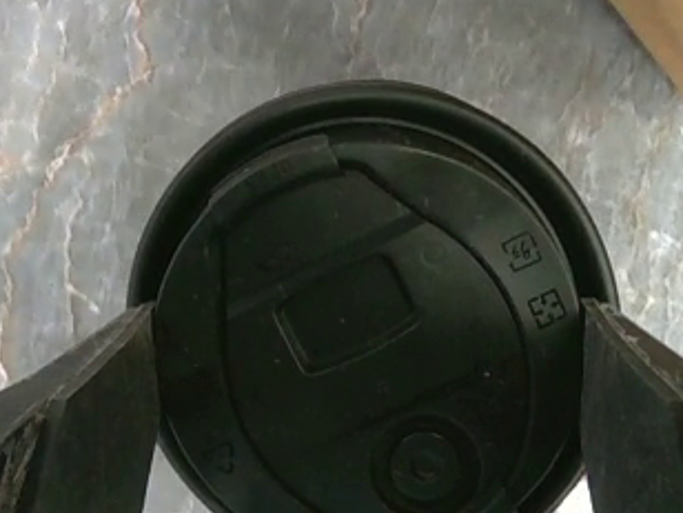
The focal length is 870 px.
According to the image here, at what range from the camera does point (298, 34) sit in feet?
0.809

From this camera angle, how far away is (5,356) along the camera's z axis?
0.864 feet

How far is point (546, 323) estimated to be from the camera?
0.456 feet

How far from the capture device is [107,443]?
0.374 ft

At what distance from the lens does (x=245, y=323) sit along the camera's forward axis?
0.143m

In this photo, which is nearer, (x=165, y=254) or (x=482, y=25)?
(x=165, y=254)

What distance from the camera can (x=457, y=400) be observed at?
0.141 metres

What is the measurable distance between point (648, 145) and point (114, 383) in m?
0.172

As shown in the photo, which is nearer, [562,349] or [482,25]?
[562,349]

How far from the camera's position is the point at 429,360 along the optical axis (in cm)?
14.0

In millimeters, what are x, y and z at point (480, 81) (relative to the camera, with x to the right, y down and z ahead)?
(39, -49, 241)

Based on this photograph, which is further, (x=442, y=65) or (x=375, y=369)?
(x=442, y=65)

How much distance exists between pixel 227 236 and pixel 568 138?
131 mm

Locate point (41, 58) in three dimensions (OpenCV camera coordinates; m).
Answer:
(-0.088, -0.058, 0.256)

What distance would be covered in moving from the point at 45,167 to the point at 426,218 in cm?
15.9

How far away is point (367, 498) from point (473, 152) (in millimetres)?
59

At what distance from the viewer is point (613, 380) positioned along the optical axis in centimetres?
12.0
